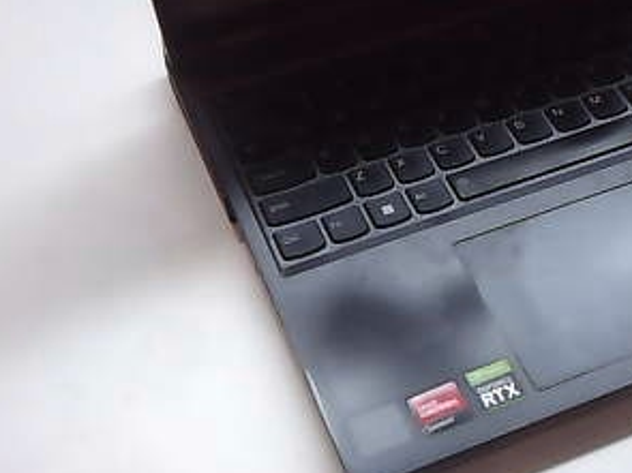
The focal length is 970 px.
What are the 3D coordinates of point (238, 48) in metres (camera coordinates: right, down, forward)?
(-0.036, -0.089, 0.472)

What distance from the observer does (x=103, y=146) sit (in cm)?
47.5

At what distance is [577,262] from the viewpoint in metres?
0.38

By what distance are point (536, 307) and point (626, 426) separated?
57 mm

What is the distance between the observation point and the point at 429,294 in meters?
0.38

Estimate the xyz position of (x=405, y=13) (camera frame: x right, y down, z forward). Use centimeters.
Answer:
(4.4, -10.9, 48.3)

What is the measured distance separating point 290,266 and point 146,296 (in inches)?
2.59

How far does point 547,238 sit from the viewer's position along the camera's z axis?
1.277 ft

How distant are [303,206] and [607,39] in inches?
6.88

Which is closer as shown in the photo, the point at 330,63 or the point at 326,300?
the point at 326,300

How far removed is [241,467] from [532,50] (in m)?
0.24

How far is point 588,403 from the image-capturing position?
1.128ft

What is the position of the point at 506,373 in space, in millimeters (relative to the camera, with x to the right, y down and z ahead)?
(70, 51, 352)

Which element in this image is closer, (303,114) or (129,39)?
(303,114)

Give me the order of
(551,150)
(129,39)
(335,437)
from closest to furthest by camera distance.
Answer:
1. (335,437)
2. (551,150)
3. (129,39)

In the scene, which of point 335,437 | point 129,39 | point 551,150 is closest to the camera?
point 335,437

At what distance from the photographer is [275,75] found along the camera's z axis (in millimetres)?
464

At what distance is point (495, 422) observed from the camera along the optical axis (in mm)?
341

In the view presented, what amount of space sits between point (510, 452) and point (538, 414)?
0.80 inches

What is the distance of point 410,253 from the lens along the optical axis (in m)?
0.39

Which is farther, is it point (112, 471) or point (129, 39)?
point (129, 39)

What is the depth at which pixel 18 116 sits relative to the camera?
1.618ft

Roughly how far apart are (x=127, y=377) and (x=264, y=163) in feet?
0.36
